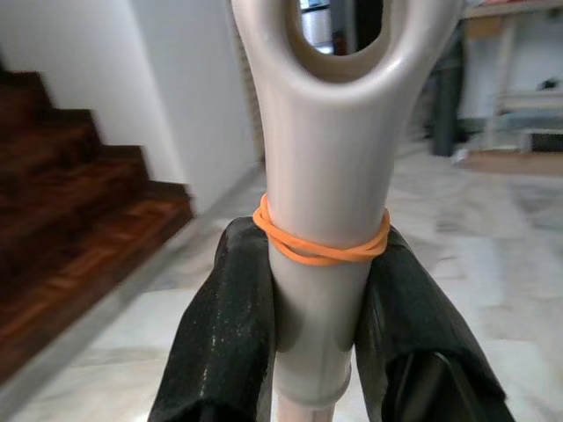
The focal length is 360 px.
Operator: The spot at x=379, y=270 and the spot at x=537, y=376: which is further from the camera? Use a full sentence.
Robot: Comparing the spot at x=379, y=270 with the spot at x=537, y=376, the object at greater depth is the spot at x=537, y=376.
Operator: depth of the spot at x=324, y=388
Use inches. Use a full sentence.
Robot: From the lens, the spot at x=324, y=388 is about 3.7 in away.
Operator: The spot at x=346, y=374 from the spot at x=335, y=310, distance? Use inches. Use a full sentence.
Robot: From the spot at x=346, y=374 to the spot at x=335, y=310 it is 1.6 in.
